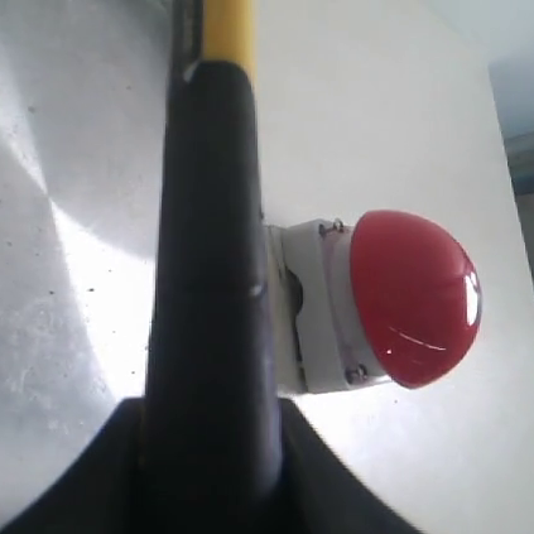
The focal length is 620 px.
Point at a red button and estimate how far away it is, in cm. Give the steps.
Location: (413, 277)
Edges: (390, 211), (444, 373)
Span in pixels = √((444 − 390)² + (373 − 211)²) = 171 px
True span ≈ 8.4 cm
Distance = focal length × true span ÷ span in pixels = 620 × 8.4 ÷ 171 = 30.5 cm
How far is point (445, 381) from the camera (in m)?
0.487
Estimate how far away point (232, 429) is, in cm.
8.2
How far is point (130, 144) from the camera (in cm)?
23.1
